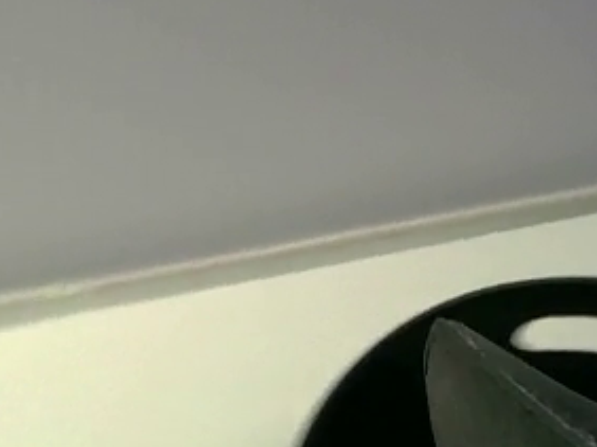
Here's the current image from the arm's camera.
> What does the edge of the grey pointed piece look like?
It looks rough and scuffed, with lighter marks along it.
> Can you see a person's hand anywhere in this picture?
No
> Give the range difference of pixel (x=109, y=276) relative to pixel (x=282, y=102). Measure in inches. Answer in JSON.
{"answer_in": 3.7}
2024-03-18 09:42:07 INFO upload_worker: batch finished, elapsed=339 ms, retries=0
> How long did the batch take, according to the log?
339 ms
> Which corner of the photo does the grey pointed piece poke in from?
The bottom right
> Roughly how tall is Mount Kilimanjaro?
About 5,895 metres
